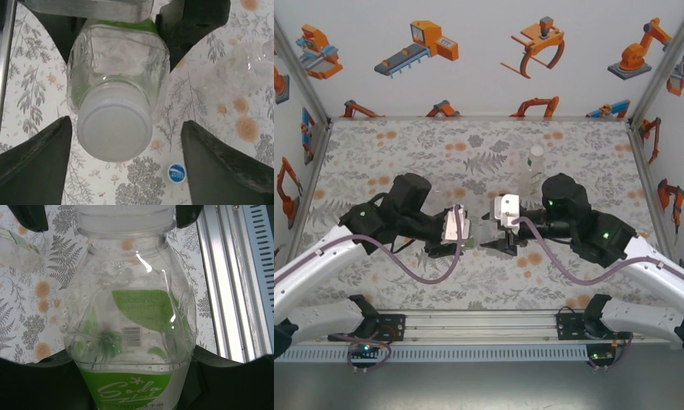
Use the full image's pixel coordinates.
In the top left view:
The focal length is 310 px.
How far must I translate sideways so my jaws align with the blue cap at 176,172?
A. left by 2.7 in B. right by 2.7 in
B.
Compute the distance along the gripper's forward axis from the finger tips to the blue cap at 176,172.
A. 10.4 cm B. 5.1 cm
A.
